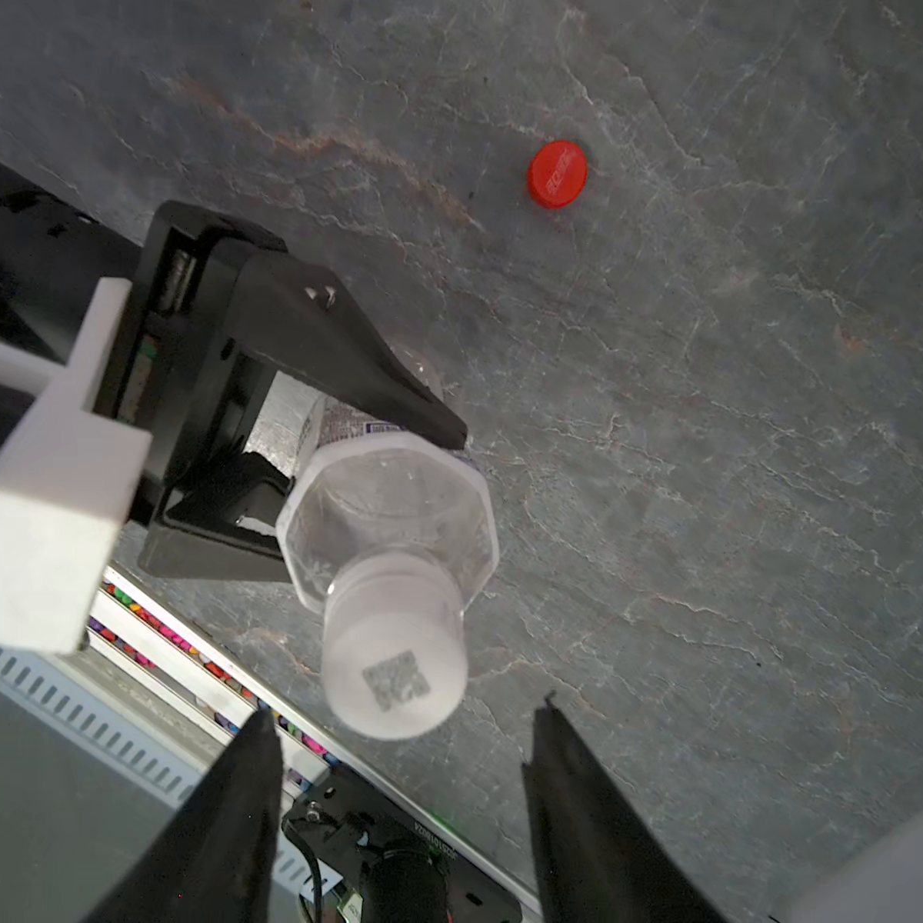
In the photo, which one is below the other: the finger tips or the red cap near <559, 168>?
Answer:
the finger tips
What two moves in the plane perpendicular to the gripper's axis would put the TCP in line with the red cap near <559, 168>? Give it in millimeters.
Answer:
right: 78 millimeters, up: 89 millimeters
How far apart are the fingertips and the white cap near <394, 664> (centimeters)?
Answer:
1.3 centimeters
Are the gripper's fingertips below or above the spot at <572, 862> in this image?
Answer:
above
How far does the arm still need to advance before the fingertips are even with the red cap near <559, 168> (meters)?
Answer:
0.235 meters
